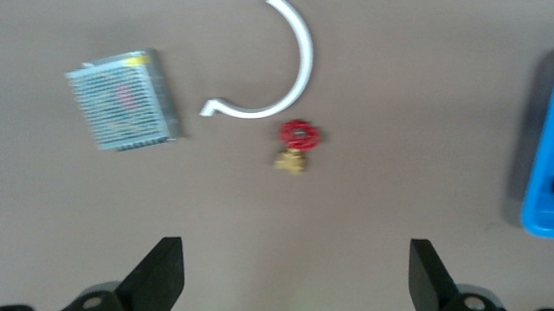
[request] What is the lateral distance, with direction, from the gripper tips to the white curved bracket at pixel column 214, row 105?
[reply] Left by 130 mm
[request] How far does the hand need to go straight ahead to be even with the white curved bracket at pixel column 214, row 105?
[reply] ~347 mm
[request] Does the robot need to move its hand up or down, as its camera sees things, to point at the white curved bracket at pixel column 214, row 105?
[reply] Up
